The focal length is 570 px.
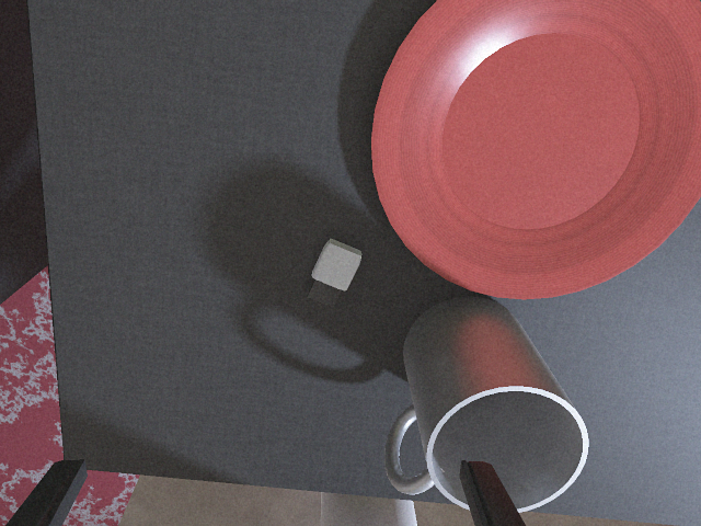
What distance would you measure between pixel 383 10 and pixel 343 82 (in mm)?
46

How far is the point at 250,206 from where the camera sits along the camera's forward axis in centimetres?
37.1

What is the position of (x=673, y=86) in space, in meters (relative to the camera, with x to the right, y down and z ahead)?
(0.186, -0.103, 0.343)

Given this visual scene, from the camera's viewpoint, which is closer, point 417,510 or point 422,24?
point 422,24

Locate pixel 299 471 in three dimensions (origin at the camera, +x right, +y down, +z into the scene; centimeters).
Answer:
(-4.1, 16.6, 45.4)

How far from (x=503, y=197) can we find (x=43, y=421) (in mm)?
1272

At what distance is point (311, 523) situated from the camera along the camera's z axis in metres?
0.699

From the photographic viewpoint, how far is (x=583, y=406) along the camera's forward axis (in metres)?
0.438

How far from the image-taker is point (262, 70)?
34.0 cm

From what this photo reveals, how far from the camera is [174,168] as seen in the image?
360mm

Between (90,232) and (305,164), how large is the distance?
0.498ft

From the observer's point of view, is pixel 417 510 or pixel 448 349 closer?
pixel 448 349

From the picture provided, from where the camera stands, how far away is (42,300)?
116.0 centimetres

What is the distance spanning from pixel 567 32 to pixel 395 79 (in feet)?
0.334

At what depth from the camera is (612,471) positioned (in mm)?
462

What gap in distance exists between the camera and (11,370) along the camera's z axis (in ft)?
4.005

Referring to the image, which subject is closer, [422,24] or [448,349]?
[422,24]

